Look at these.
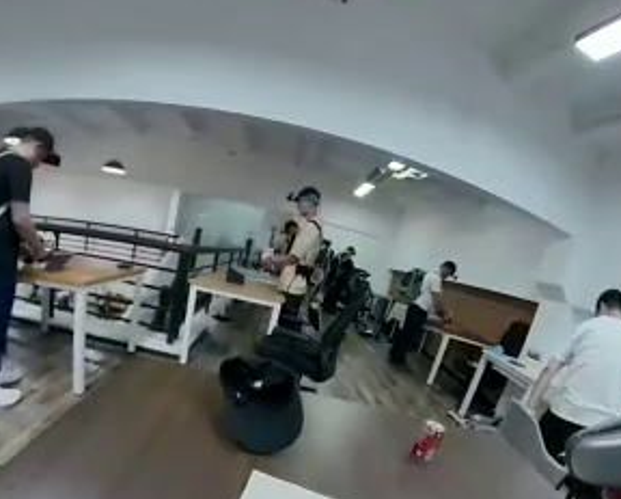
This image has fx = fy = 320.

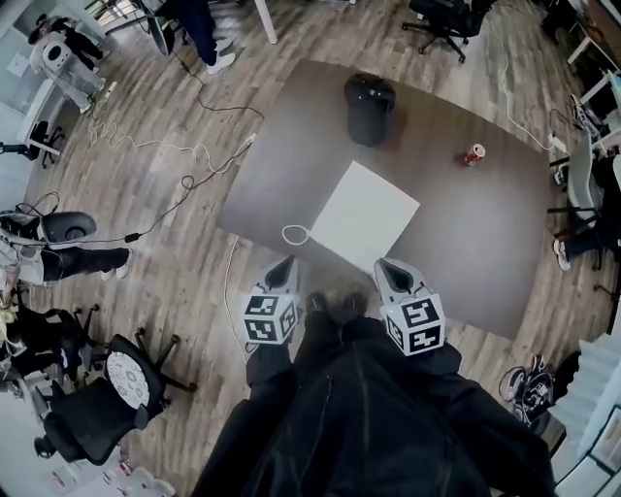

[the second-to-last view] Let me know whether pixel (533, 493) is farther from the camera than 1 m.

No

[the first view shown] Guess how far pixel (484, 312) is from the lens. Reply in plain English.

4.10 m.

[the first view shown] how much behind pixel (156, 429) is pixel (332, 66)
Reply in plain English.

2.27 m, approximately.

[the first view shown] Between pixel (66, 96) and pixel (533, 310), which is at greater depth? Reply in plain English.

Pixel (533, 310) lies farther out.

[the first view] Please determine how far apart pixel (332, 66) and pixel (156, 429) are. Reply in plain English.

roughly 2.97 m

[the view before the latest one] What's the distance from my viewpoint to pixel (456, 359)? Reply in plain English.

About 4.21 m from the camera.

